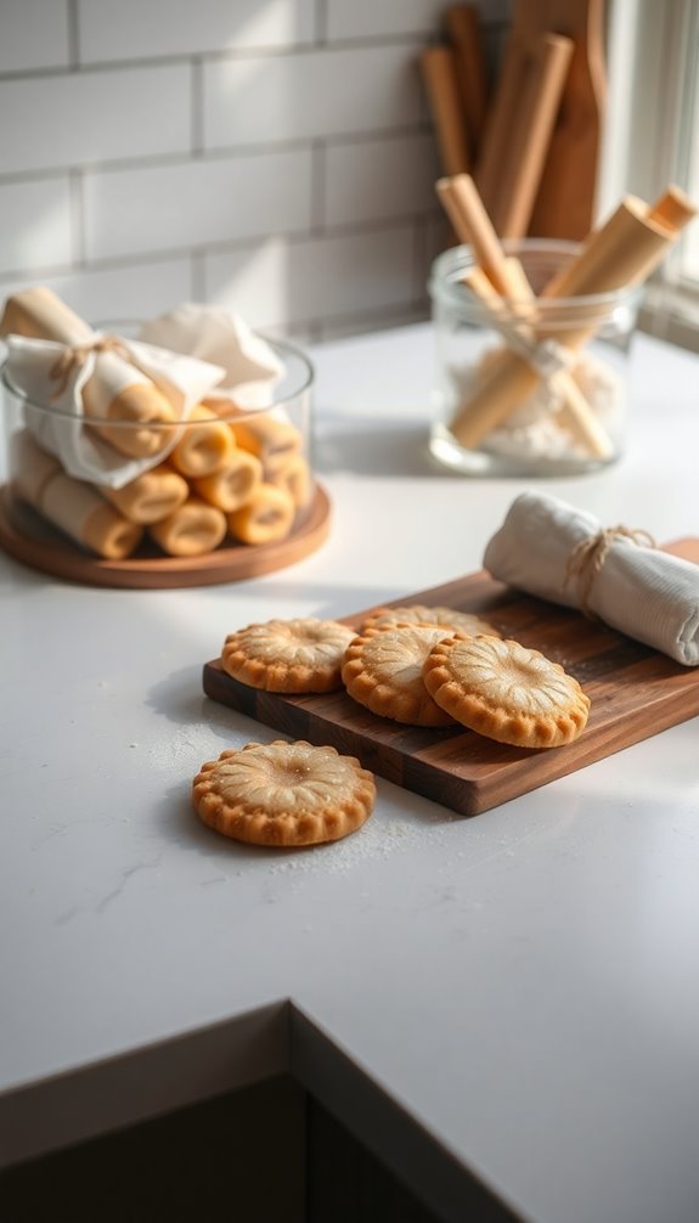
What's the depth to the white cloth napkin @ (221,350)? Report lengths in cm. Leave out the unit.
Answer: 114.6
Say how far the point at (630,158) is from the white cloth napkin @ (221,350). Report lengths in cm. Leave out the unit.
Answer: 51.2
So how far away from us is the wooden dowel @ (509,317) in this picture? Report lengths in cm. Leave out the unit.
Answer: 119.8
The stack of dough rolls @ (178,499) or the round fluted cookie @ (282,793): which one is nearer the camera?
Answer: round fluted cookie
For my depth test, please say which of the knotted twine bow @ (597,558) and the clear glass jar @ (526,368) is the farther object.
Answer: clear glass jar
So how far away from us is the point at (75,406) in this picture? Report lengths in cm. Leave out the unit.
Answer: 108.6
